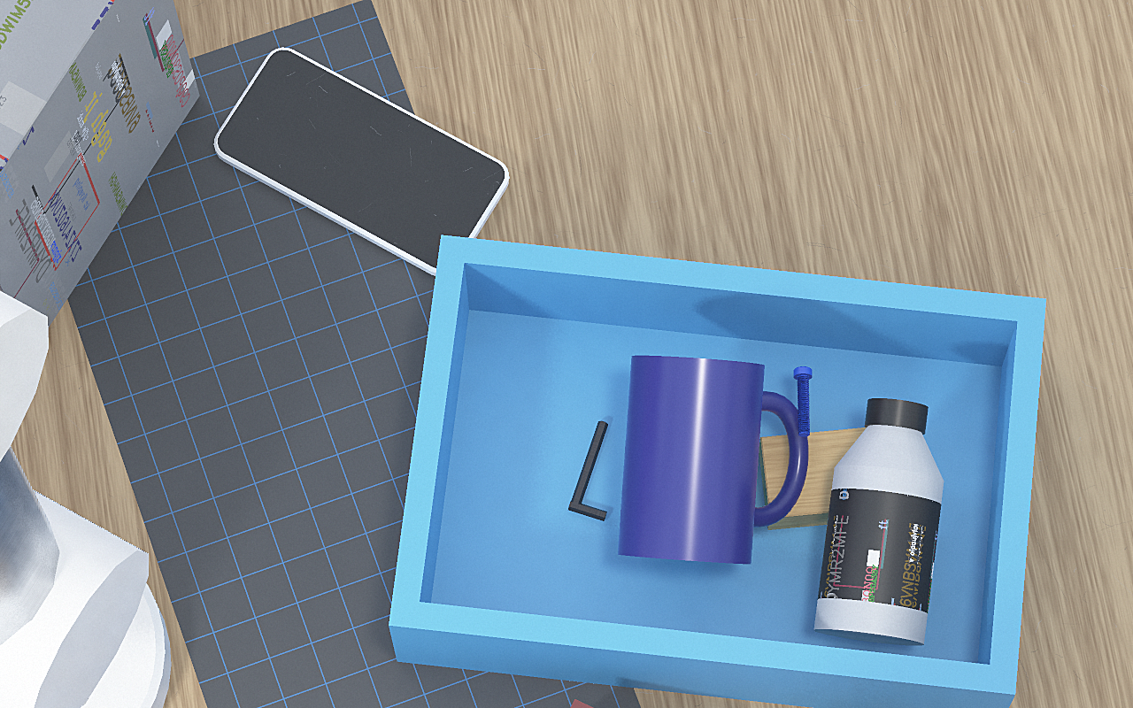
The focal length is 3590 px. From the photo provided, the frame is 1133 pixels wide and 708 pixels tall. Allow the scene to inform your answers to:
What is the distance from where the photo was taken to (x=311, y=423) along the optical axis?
182.6 cm

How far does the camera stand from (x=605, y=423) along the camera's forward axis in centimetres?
181.7

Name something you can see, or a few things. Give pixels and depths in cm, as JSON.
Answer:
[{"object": "bottle", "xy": [882, 531], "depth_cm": 172.6}, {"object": "phone", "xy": [359, 158], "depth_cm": 186.2}]

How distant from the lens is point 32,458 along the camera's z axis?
1822 mm

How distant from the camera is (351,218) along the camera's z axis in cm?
185.2

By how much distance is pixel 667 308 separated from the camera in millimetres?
1803

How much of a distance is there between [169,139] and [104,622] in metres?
0.334

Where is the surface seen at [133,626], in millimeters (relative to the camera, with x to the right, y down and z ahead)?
(-212, 133, 1758)

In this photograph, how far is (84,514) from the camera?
181.2 cm

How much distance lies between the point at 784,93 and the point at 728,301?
15.2 cm

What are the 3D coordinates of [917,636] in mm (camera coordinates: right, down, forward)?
(169, 136, 1730)

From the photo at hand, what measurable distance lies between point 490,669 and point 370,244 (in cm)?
23.5

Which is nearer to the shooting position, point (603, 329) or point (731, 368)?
point (731, 368)

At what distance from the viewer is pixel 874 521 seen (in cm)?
172.8

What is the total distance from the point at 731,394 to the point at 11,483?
39.9 centimetres

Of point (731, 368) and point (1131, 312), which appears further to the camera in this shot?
point (1131, 312)

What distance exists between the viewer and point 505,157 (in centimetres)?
187.1

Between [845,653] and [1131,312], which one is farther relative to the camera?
[1131,312]
